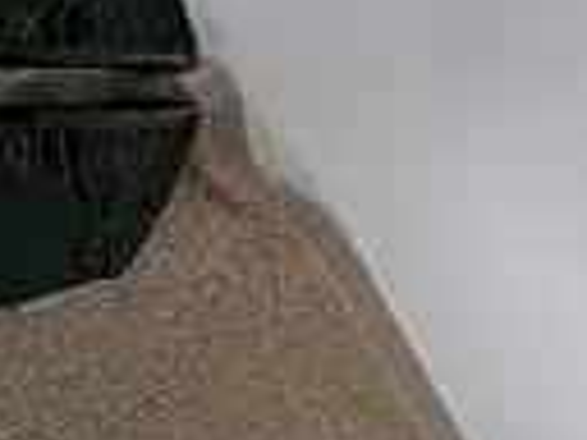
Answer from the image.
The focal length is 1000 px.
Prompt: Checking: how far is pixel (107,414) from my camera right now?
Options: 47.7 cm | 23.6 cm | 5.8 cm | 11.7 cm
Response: 23.6 cm

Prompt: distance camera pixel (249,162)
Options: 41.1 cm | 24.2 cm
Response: 24.2 cm

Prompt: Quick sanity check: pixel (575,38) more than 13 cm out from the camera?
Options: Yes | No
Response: Yes

